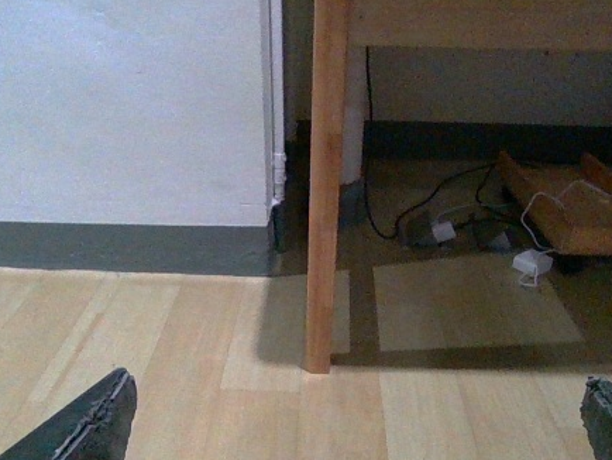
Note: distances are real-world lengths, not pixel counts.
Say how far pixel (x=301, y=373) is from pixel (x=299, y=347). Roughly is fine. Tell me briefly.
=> Roughly 7 centimeters in a straight line.
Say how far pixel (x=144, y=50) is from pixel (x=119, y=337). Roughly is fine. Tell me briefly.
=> About 49 centimeters.
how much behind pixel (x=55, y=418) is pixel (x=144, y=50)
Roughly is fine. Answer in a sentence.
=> Pixel (x=144, y=50) is 89 centimeters farther back.
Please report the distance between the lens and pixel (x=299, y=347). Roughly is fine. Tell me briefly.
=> About 97 centimeters.
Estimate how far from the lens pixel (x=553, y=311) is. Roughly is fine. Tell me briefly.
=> Approximately 109 centimeters.
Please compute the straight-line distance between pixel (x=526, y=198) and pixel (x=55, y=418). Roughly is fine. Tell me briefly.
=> roughly 154 centimeters
